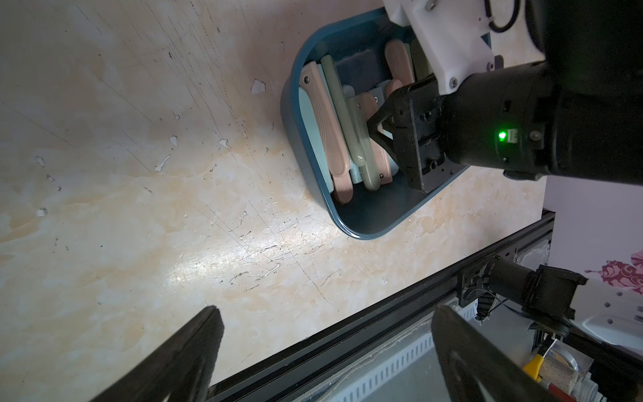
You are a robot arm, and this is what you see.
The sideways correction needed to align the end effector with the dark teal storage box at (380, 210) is 58 millimeters right.
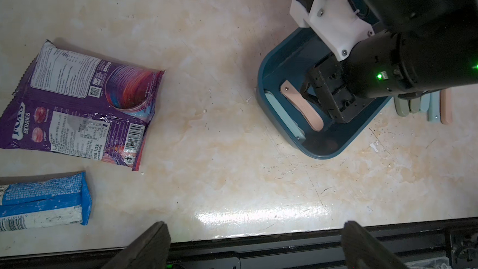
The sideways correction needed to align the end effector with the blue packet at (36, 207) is 256 millimeters left.
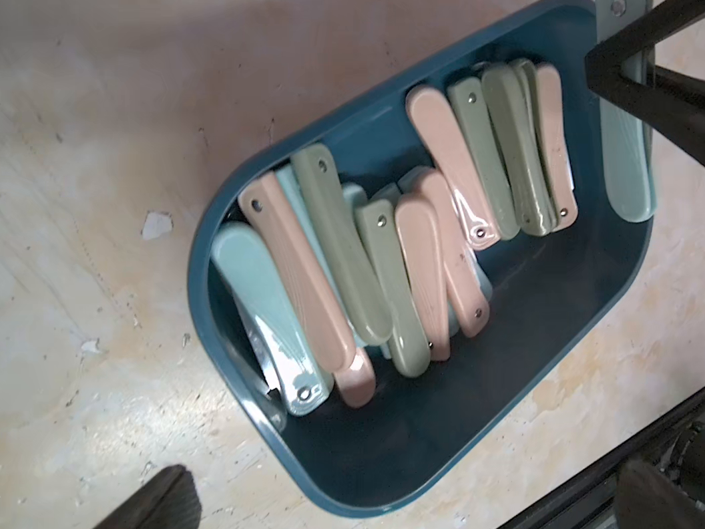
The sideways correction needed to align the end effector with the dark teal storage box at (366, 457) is 16 millimeters left.
